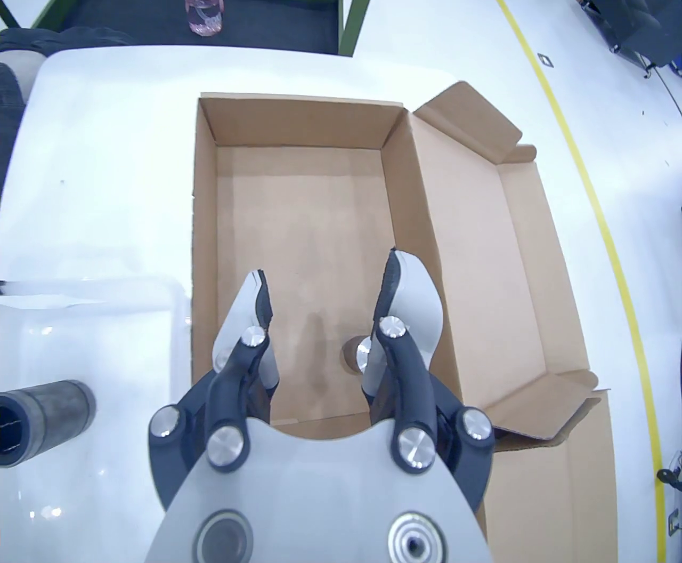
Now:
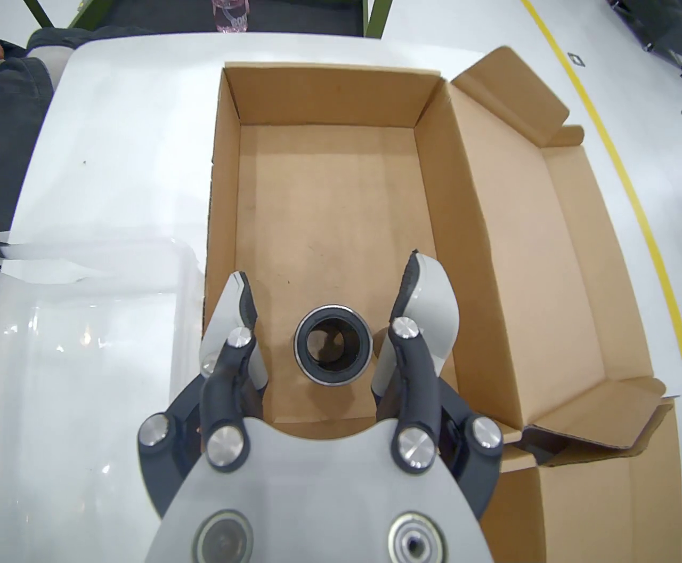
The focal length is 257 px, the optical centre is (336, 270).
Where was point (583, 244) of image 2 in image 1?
[530, 255]
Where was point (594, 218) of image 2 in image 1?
[541, 231]
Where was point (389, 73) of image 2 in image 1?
[357, 104]
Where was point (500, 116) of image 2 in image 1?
[459, 140]
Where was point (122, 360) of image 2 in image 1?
[112, 375]
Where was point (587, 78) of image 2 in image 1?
[554, 79]
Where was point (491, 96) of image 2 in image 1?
[450, 124]
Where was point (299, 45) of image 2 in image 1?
[273, 62]
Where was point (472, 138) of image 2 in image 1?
[430, 167]
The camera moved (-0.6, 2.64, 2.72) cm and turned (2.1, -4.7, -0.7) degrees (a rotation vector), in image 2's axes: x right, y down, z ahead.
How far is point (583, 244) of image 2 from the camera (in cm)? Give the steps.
Same point in image 1: (530, 255)
Lens distortion: too large to triangulate
Estimated depth ≈ 30.3 cm
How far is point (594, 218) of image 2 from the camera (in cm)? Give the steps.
Same point in image 1: (541, 231)
Lens distortion: too large to triangulate
Estimated depth ≈ 30.9 cm
